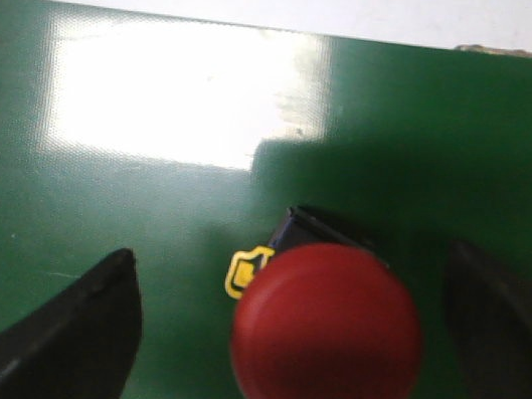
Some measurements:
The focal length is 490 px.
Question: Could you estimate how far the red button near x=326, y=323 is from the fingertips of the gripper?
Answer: I'd put it at 1.9 cm.

